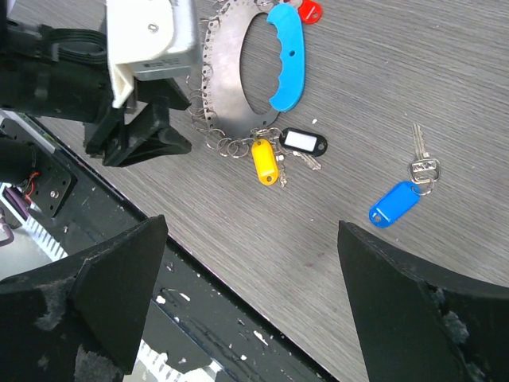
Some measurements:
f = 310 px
Tell the distance of the fingers tips to the red tag located at (313, 15).
=> 26.7 centimetres
Is the blue-tagged key beyond where the jaws end up after a 3.8 centimetres advance along their pointing direction? True or false?
=> True
Relative to my gripper, is the blue-tagged key on the left or the right?
=> Right
Give the depth of the yellow tag located at (262, 151) relative to the camera.
=> 31.9 centimetres
